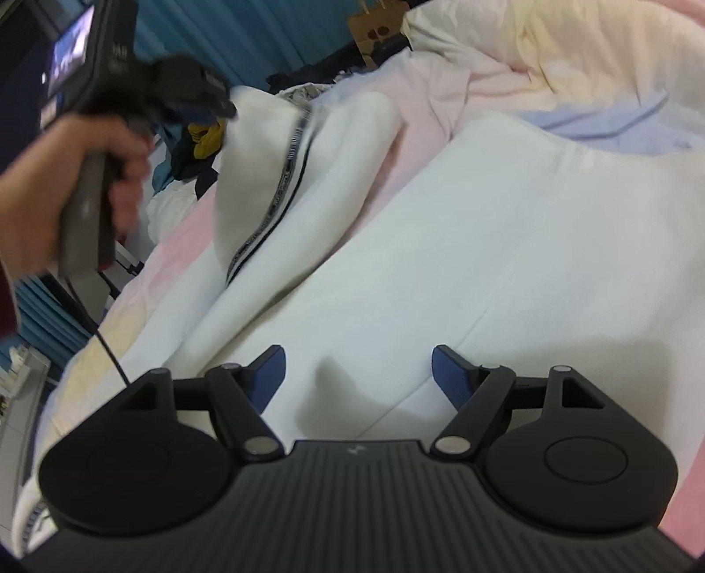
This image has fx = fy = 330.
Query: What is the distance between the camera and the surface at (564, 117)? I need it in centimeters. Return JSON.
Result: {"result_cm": 24.1}
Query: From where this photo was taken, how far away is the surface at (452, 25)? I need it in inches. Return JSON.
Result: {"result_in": 16.7}
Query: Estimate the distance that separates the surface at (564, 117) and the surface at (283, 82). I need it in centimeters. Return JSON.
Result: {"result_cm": 117.7}
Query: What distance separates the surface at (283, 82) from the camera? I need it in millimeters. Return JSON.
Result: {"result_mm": 1111}
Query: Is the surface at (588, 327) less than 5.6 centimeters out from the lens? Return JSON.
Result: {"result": false}
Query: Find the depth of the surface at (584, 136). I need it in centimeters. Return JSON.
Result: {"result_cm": 22.1}
